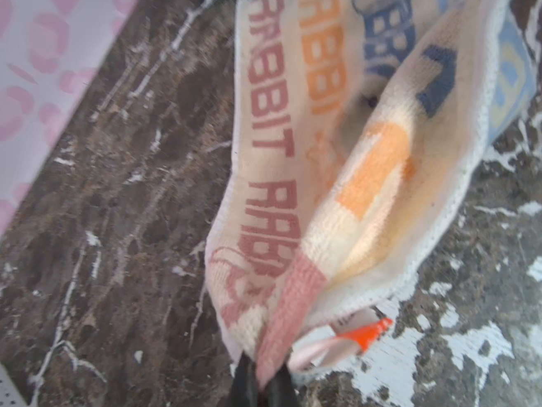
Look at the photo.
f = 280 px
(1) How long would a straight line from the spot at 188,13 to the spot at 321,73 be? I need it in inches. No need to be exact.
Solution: 9
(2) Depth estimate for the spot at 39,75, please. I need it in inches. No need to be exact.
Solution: 15
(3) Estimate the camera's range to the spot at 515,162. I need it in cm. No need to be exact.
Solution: 22
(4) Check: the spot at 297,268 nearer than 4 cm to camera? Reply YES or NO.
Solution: NO
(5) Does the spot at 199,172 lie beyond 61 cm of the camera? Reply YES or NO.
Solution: NO
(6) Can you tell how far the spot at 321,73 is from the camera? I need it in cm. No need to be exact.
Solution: 28
